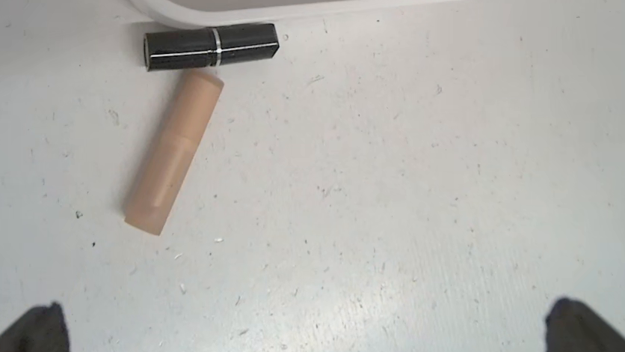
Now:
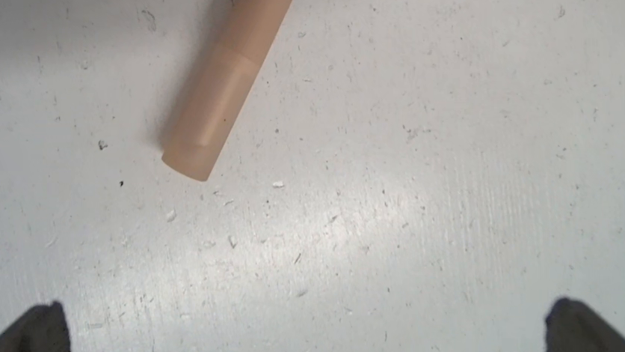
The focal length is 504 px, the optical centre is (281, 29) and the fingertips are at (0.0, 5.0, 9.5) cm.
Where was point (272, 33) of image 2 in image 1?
[206, 119]
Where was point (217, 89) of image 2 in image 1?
[166, 163]
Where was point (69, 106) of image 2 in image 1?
[54, 185]
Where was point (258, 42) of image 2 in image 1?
[195, 126]
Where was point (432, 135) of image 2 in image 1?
[342, 193]
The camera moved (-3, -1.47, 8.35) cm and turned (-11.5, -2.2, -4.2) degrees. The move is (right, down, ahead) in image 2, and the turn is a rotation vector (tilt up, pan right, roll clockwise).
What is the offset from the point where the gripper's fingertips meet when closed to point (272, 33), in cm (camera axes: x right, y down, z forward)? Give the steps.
Same point in image 1: (206, 119)
Lens distortion: small
With the camera's turn undone = (206, 119) rotated by (11.5, 2.2, 4.2) degrees = (224, 12)
Shift in x = 224 - 272 = -48 px
Pixels from centre = 224 - 281 = -57 px
Depth = (focal length * move right - pixels from centre * move ahead) / shift = (504 * (-3) - (-57) * 8.35) / (-48) = (-1512 - (-475.95)) / (-48) = -1036.05 / (-48) = 21.6 cm
Right of the camera = (x - centre x) * depth / focal length = (272 - 281) * 21.6 / 504 = -0.4 cm
Down from the camera = (y - centre y) * depth / focal length = (33 - 29) * 21.6 / 504 = 0.2 cm
From the fingertips = (right, down, depth) - fingertips = (-0.4, 0.2, 21.6) - (0.0, 5.0, 9.5) = (-0.4, -4.8, 12.1) cm
Would closing now pinch that exact spot? no
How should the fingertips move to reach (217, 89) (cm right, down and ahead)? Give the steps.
Same point in image 1: (166, 163)
Lens distortion: small, but non-square pixels can throw off triangulation
Depth by eye: about 20.7 cm
Right of the camera: about -2.6 cm
Down from the camera: about 2.3 cm
From the fingertips = (right, down, depth) - fingertips = (-2.6, 2.3, 20.7) - (0.0, 5.0, 9.5) = (-2.6, -2.7, 11.2) cm
Would closing now pinch that exact spot? no
